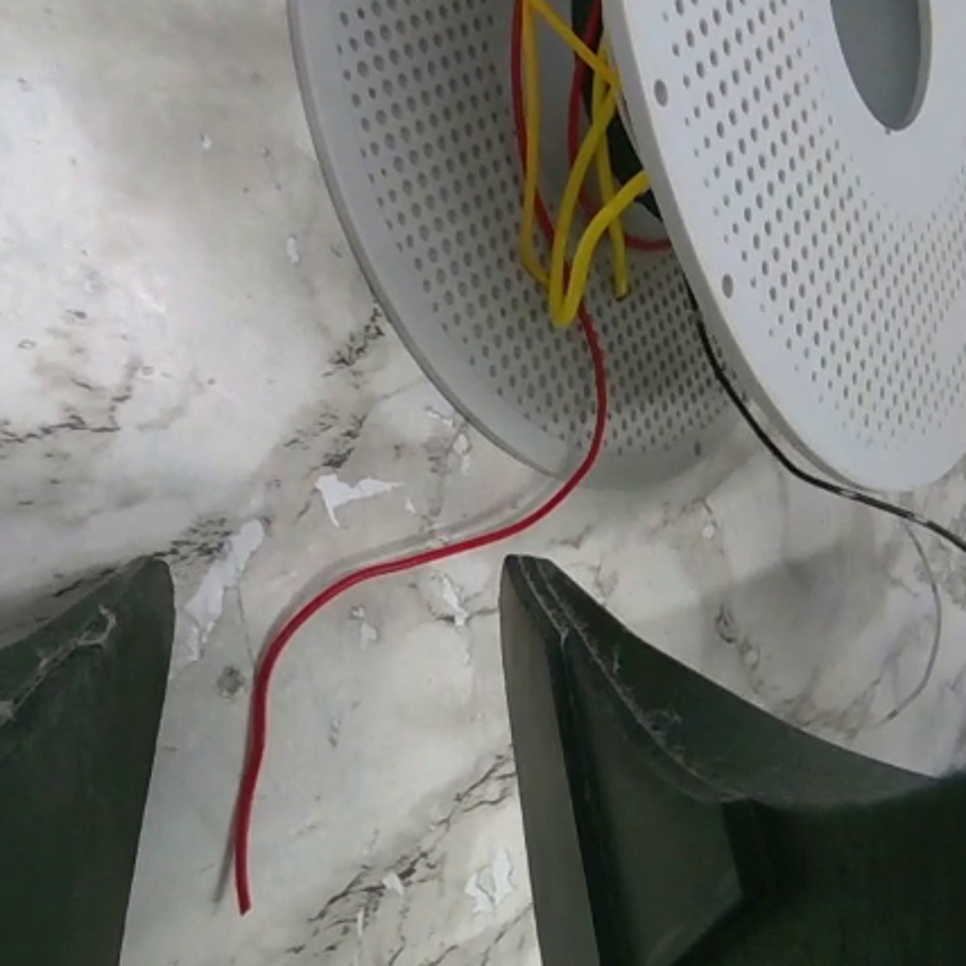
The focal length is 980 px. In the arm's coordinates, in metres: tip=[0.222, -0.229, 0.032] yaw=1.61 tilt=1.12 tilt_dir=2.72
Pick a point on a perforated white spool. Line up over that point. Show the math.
Perforated white spool: at (849, 222)
Where the gripper would land: (250, 572)
Offset right in the image ≈ 0.080 m
Offset up in the image ≈ 0.062 m
Image right, in the arm's axes = (cos(yaw), sin(yaw)) = (cos(1.61), sin(1.61)) = (-0.039, 0.999)
Image up, in the arm's axes = (-sin(yaw), cos(yaw)) = (-0.999, -0.039)
Move = offset right × image right + offset up × image up = 0.080 × (-0.039, 0.999) + 0.062 × (-0.999, -0.039) = (-0.065, 0.078) m
Goal = tip + move = (0.222, -0.229) + (-0.065, 0.078) = (0.157, -0.151) m
Length of the move = √((-0.065)² + 0.078²) = 0.102 m
Lined up before moving (within 0.02 m)? 0.102 ≥ 0.02, so no
